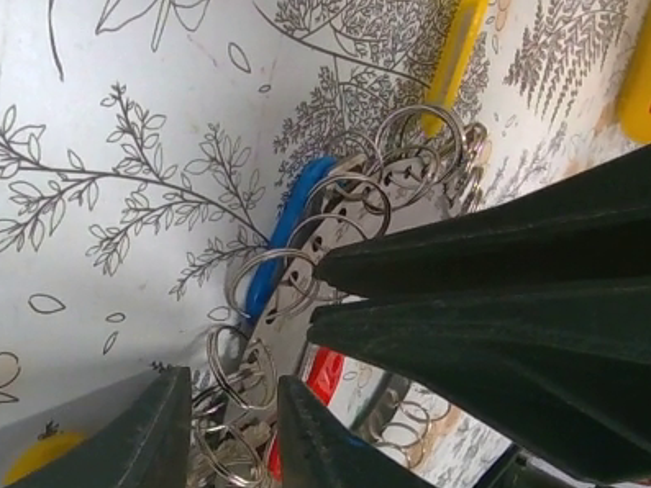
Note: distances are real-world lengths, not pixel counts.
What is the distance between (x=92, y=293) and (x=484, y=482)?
494 mm

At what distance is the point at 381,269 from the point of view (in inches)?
5.96

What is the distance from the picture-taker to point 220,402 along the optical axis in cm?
16.4

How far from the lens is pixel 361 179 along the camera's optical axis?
0.185 meters

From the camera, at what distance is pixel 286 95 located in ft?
0.492

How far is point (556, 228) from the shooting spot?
13.3 centimetres

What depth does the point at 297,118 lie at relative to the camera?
0.157m

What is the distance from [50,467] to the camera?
8.2 centimetres

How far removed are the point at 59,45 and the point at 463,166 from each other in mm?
163

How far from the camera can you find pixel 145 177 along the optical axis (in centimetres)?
12.2

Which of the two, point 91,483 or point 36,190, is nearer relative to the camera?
point 91,483

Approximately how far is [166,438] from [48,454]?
38 mm

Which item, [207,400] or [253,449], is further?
[253,449]

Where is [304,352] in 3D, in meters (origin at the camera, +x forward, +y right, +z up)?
(0.192, -0.007, -0.033)

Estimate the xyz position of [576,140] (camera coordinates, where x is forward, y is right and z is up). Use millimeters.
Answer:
(384, 137, 56)

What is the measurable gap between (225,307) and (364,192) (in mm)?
56

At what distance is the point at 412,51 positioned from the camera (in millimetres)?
193

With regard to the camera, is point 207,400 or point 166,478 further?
point 207,400

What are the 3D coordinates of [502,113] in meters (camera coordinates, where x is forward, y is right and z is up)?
(0.271, 0.069, 0.051)

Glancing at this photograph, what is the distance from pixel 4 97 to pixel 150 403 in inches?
2.24

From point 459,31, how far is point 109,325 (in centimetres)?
13.7

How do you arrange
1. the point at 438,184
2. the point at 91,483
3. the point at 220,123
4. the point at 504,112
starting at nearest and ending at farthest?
the point at 91,483 → the point at 220,123 → the point at 438,184 → the point at 504,112

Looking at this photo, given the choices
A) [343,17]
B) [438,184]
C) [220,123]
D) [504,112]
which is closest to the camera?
[220,123]
